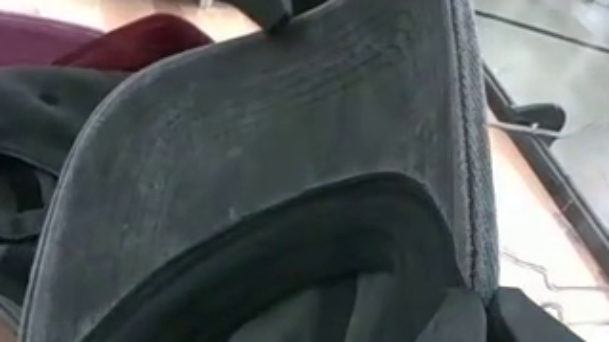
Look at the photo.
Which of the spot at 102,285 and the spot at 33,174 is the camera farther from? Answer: Between the spot at 33,174 and the spot at 102,285, the one that lies farther from the camera is the spot at 33,174.
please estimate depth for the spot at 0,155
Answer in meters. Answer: The camera is separated from the spot at 0,155 by 0.362 m.
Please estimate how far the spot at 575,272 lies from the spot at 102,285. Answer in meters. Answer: The distance from the spot at 575,272 to the spot at 102,285 is 0.425 m.
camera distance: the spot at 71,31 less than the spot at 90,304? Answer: no
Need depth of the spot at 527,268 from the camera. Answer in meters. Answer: The spot at 527,268 appears at a camera distance of 0.487 m.
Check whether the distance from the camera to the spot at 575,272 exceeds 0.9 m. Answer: no
